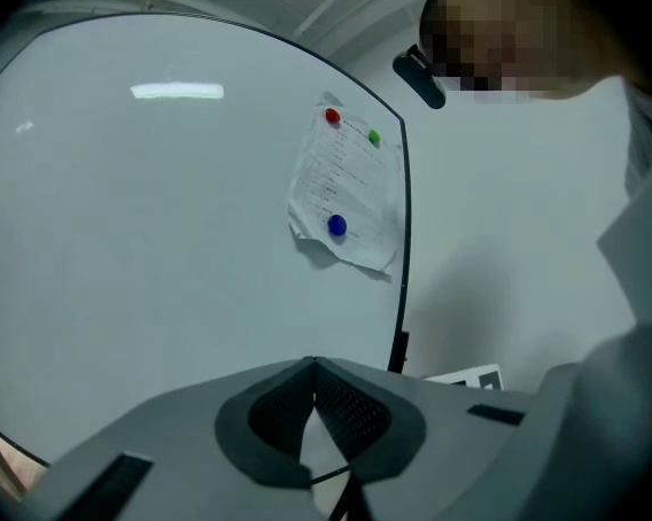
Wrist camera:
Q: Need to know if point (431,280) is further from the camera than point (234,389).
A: yes
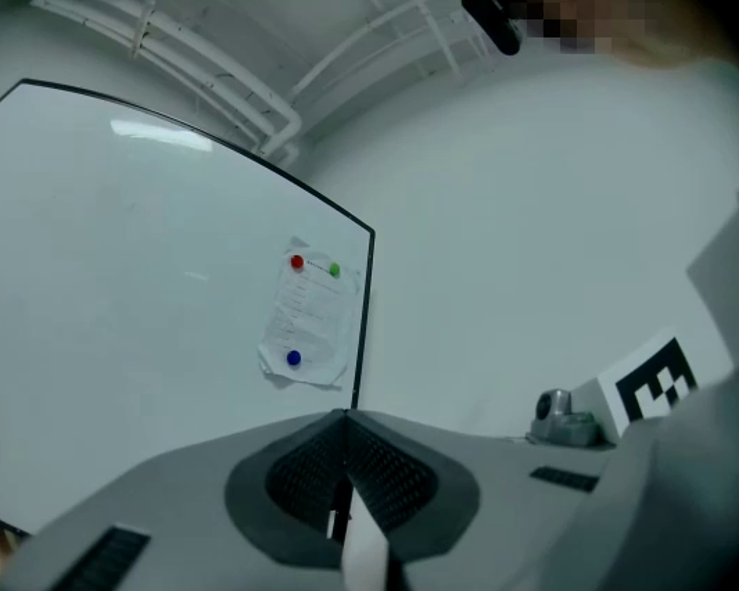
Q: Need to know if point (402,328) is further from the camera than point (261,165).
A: yes
